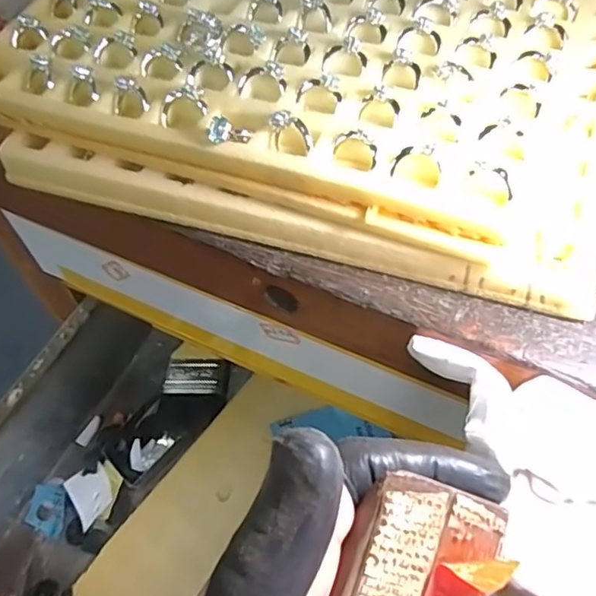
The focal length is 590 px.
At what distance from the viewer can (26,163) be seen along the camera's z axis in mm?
271

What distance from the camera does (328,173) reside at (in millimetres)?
214

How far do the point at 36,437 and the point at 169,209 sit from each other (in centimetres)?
28.6

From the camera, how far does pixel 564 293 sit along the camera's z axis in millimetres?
207

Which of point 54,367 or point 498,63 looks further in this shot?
point 54,367

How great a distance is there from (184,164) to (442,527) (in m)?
0.17

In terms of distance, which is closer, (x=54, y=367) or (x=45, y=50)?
(x=45, y=50)

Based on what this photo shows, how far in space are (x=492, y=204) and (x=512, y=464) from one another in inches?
3.50

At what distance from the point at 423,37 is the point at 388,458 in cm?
18.3

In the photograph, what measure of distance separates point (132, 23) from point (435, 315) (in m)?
0.20

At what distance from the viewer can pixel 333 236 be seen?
226 mm

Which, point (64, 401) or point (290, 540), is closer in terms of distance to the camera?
point (290, 540)

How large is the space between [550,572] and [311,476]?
10.5cm

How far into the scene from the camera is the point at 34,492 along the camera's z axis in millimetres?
472

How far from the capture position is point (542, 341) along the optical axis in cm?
20.6

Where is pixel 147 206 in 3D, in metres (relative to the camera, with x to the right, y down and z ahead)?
(-0.064, -0.039, 0.254)

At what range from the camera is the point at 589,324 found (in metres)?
0.21

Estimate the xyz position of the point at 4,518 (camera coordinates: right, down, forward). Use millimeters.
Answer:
(-217, 164, 461)

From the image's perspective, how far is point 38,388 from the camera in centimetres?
43.7

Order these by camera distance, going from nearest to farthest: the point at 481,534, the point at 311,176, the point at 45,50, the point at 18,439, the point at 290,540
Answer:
the point at 290,540 → the point at 481,534 → the point at 311,176 → the point at 45,50 → the point at 18,439

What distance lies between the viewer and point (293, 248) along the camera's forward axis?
0.778 feet

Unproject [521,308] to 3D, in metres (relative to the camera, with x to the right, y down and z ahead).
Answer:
(0.084, 0.004, 0.213)

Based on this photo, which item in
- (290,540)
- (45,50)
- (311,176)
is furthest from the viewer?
(45,50)
